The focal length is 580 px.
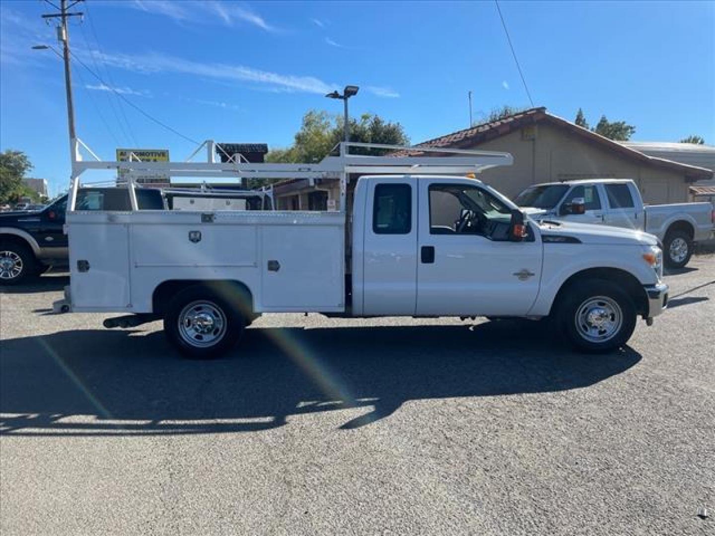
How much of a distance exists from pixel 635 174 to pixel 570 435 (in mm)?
16110

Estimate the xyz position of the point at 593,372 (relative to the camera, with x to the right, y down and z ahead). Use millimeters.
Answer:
(2433, 1077, 5965)

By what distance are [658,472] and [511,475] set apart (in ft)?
3.20

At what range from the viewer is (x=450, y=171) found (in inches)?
290

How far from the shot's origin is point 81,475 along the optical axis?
396 centimetres

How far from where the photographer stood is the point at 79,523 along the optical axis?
339cm

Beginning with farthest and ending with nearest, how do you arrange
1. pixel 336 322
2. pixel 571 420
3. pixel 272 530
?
1. pixel 336 322
2. pixel 571 420
3. pixel 272 530

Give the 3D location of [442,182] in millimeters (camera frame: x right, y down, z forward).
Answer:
(961, -967, 6535)

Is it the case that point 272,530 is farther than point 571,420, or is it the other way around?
point 571,420

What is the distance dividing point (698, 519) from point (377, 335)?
481 centimetres

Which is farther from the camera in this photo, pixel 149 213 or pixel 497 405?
pixel 149 213

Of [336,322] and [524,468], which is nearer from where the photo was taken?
[524,468]

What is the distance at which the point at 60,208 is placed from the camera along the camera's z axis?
12.7 m

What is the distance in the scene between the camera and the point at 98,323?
892cm

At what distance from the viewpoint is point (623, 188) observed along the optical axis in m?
12.9

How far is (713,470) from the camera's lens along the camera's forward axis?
3.87 meters

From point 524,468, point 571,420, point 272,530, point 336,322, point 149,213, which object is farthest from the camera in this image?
point 336,322

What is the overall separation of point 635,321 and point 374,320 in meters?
3.63

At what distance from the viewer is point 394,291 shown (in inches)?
255

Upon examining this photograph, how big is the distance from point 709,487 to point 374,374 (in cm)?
314

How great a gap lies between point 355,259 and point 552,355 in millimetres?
2544

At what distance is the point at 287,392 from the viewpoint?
18.1 ft

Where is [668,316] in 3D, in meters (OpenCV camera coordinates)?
(4.59, 0.71, 8.55)
